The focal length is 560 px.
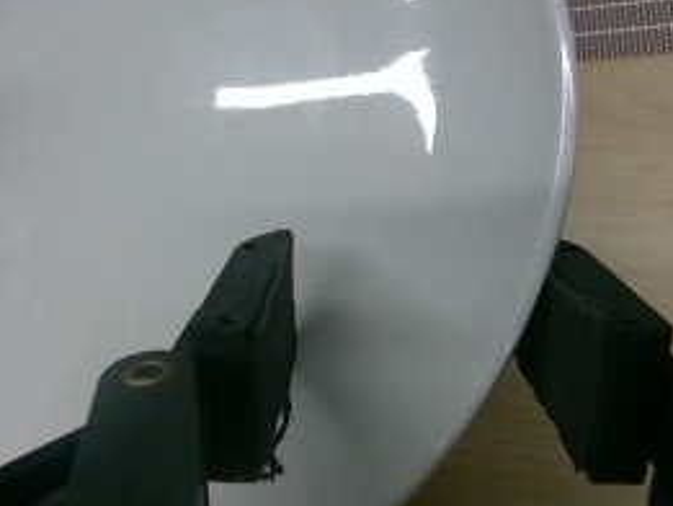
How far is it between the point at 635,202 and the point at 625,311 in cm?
10.5

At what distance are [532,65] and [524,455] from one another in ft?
0.325

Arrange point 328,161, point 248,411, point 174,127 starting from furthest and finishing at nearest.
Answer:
point 174,127
point 328,161
point 248,411

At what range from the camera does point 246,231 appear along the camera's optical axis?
0.410 ft

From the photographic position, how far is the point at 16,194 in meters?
0.160

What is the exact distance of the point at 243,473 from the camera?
74 mm

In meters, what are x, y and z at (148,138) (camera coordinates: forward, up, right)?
(0.150, 0.031, -0.050)

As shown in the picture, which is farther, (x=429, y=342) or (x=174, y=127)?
(x=174, y=127)

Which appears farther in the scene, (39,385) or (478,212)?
(39,385)

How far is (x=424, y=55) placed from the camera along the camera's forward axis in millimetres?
101

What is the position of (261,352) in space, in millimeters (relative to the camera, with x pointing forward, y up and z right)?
(73, -13, -9)

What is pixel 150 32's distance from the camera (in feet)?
0.530

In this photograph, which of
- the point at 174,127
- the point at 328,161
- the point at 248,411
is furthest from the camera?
the point at 174,127

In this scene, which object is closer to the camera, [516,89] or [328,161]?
[516,89]

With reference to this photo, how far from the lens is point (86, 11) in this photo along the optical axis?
169 mm

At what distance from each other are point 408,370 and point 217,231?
0.197ft

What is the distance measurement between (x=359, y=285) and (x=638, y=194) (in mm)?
107

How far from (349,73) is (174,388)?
3.05 inches

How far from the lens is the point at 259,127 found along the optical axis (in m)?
0.133

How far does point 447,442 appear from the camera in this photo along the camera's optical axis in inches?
3.23

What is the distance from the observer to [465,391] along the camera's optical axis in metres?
0.084

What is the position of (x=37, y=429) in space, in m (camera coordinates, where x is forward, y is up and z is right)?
(0.125, -0.038, -0.065)

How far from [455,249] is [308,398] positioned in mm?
35
